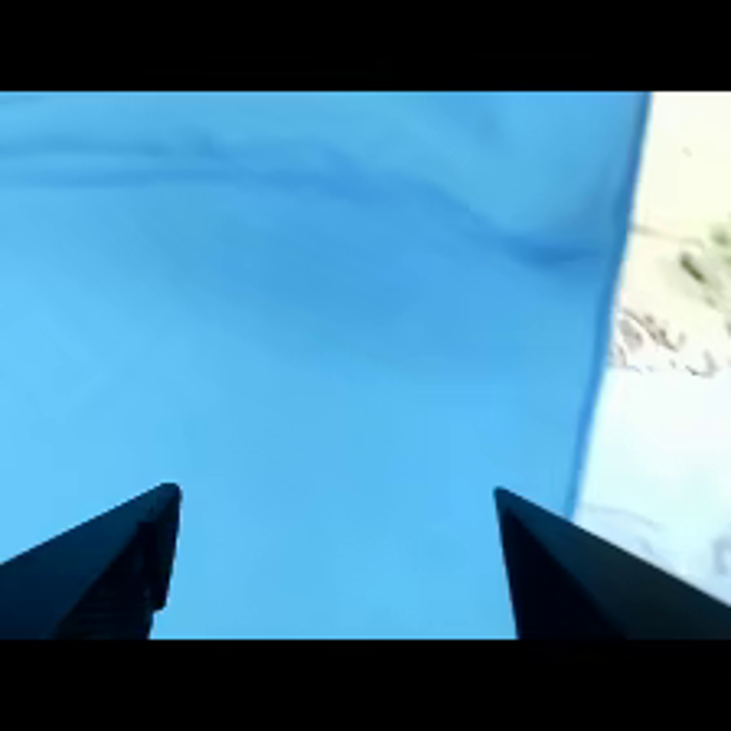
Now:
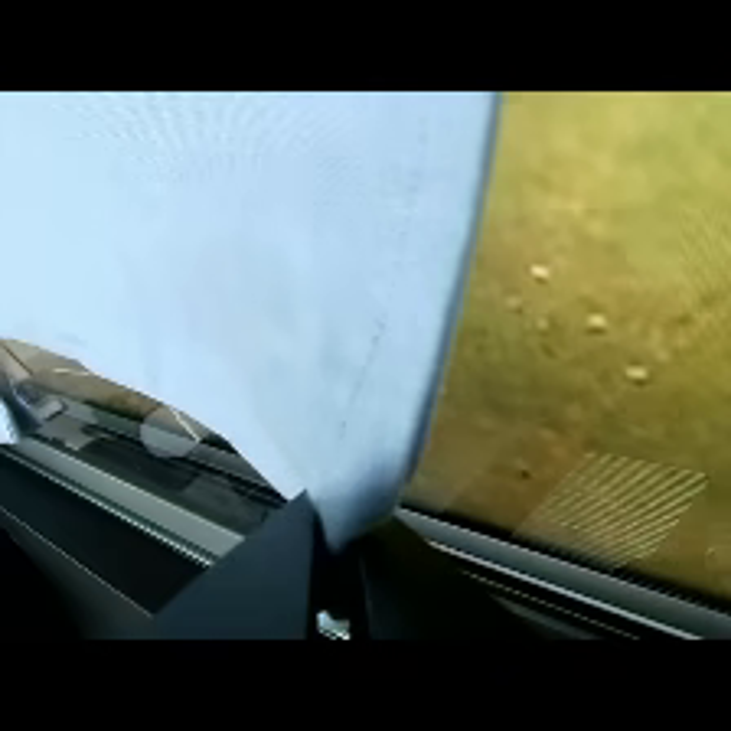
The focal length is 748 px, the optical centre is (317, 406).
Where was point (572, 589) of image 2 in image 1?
out of view
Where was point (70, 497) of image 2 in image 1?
out of view
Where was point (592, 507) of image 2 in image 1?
out of view
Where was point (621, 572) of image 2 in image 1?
out of view
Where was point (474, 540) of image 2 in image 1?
out of view
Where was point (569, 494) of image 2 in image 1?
out of view
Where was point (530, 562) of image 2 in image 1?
out of view
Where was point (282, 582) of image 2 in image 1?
on the gripper
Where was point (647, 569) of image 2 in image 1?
out of view
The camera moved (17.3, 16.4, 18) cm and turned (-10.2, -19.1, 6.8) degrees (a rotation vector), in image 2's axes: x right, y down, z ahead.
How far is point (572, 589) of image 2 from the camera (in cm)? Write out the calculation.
In image 1: out of view, so can't triangulate
Estimated depth ≈ 19.5 cm
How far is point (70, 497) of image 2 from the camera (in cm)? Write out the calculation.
In image 1: out of view, so can't triangulate
Estimated depth ≈ 47.8 cm
